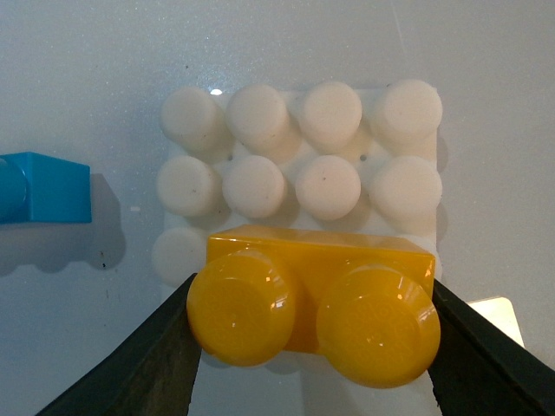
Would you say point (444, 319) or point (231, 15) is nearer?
point (444, 319)

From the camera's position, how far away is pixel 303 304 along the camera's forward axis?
0.089 m

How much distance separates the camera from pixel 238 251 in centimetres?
8.6

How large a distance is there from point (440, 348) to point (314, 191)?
0.073 m

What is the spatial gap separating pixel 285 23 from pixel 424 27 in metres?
0.067

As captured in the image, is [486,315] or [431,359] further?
[486,315]

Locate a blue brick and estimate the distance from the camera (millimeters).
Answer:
(38, 186), 148 millimeters

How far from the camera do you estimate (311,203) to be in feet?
0.452

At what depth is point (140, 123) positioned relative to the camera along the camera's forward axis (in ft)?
0.605

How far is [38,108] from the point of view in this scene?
0.640 feet

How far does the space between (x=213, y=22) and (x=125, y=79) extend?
57 mm

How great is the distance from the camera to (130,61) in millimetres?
188

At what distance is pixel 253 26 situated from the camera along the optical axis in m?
0.178

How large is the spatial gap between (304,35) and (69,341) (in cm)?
20.1

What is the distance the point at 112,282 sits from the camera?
0.181m

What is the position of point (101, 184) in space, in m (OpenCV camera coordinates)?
(-0.094, -0.015, 0.185)

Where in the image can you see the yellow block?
[316,299]

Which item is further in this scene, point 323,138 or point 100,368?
point 323,138

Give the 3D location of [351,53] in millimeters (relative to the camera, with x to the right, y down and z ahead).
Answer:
(37, -78, 168)
